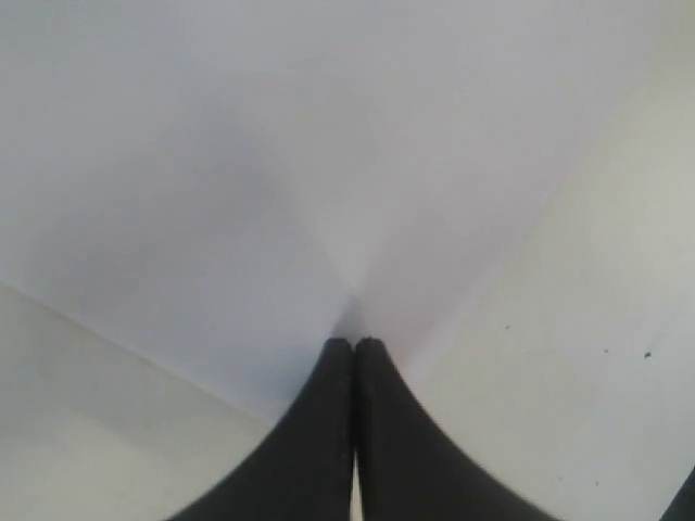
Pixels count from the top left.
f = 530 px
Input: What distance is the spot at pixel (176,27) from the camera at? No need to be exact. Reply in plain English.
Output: 94 mm, roughly.
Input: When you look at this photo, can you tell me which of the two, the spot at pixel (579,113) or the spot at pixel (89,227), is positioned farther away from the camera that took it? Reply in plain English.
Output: The spot at pixel (579,113) is deeper.
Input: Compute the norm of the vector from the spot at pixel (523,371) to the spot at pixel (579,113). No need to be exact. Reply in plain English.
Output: Roughly 73 mm.
